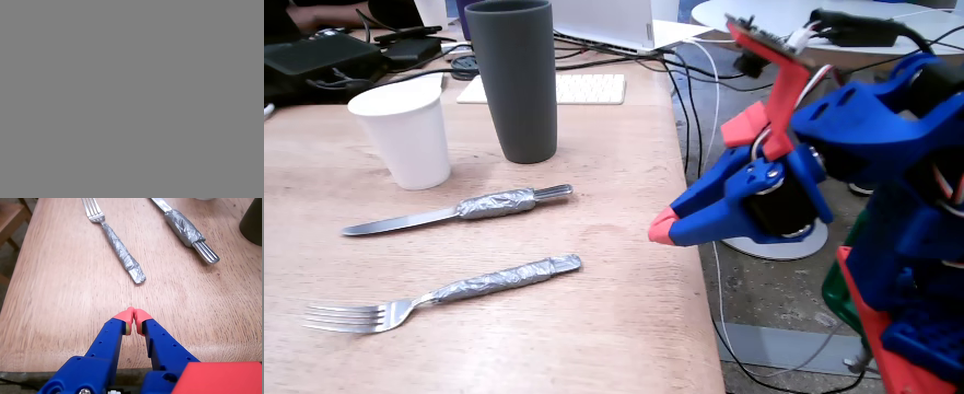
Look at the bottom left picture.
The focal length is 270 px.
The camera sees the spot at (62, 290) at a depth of 8.3 inches.
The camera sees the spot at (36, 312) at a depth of 7.7 inches.
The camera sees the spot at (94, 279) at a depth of 8.6 inches.
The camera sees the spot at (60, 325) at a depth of 7.4 inches.
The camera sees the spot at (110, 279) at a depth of 8.7 inches.
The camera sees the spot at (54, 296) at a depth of 8.1 inches.
